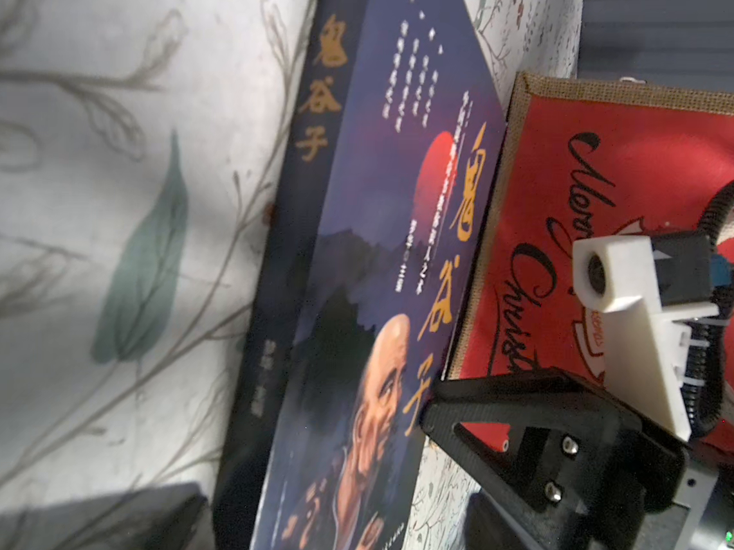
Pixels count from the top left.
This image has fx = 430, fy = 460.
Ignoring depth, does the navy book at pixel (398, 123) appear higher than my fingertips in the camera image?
yes

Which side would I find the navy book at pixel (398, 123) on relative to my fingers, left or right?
right

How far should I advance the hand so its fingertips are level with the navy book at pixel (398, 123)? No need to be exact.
6 centimeters

